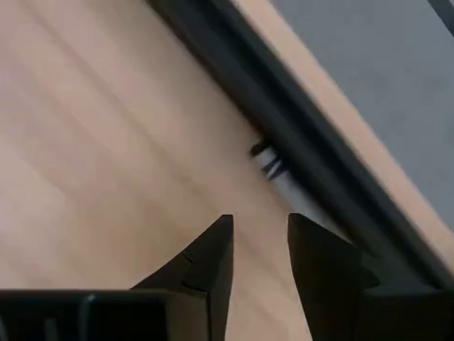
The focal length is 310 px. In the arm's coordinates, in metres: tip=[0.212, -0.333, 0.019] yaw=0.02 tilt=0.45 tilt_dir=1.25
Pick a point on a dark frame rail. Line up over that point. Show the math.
Dark frame rail: pixel (314, 151)
Spot straight below the gripper: (251, 218)
Error right in the image ~ 0.022 m
Error up in the image ~ 0.028 m
Image right, in the arm's axes = (cos(yaw), sin(yaw)) = (cos(0.02), sin(0.02)) = (1.000, 0.020)
Image up, in the arm's axes = (-sin(yaw), cos(yaw)) = (-0.020, 1.000)
Move = error right * image right + error up * image up = 0.022 * (1.000, 0.020) + 0.028 * (-0.020, 1.000) = (0.021, 0.028) m
Goal = tip + move = (0.212, -0.333) + (0.021, 0.028) = (0.233, -0.305) m
Distance to move = sqrt(0.021**2 + 0.028**2) = 0.035 m
Lined up to begin with (within 0.02 m)? 0.035 >= 0.02, so no
